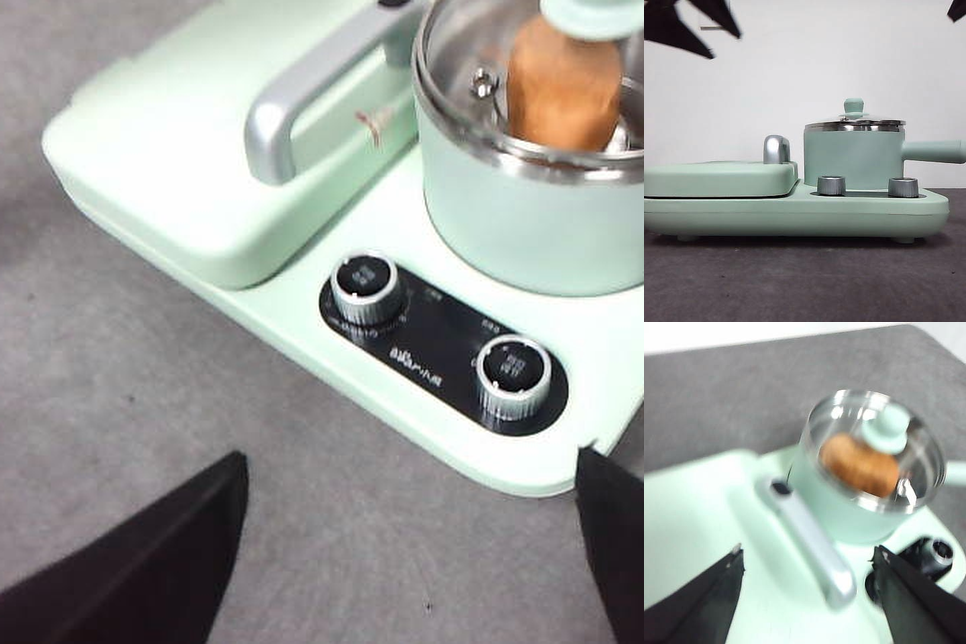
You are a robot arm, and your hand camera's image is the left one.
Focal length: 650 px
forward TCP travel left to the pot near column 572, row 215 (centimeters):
16.9
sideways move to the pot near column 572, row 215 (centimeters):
right 6.8
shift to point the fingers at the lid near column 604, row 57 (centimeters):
right 8.5 / up 7.3
